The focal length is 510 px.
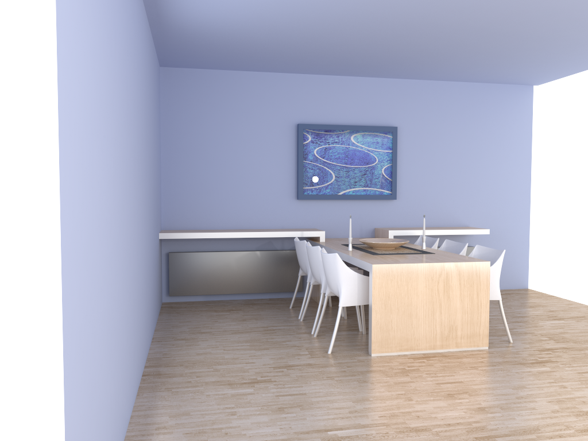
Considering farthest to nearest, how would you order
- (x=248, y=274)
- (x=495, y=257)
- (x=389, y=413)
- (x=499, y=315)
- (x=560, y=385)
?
(x=248, y=274) > (x=499, y=315) > (x=495, y=257) > (x=560, y=385) > (x=389, y=413)

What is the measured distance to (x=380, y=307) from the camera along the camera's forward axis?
3948 mm

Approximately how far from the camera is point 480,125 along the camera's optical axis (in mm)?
6587

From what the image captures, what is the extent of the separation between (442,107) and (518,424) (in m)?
4.53

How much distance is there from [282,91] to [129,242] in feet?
12.0

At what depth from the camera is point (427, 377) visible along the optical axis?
3.50 m

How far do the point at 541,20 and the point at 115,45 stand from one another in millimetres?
3515

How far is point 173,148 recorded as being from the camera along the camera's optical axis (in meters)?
5.85

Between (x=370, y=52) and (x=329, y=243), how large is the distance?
2.05 meters

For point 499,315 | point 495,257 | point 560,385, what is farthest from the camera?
point 499,315

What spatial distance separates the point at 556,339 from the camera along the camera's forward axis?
4429 millimetres

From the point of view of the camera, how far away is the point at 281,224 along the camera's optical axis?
20.1ft

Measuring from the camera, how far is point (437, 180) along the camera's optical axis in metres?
6.51

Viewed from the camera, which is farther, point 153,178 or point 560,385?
point 153,178

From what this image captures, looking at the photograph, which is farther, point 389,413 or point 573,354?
point 573,354

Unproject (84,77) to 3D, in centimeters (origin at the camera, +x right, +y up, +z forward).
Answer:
(-70, 48, 170)

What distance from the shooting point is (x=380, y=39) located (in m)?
4.75

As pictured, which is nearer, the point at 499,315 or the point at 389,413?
the point at 389,413

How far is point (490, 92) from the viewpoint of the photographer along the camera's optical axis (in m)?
6.59

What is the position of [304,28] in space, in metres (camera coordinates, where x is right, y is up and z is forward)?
(0.09, 1.67, 4.42)

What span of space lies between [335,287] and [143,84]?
2.16 meters

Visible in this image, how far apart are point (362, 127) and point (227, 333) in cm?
306

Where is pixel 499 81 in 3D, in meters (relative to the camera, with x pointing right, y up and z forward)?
(2.61, 1.77, 6.46)
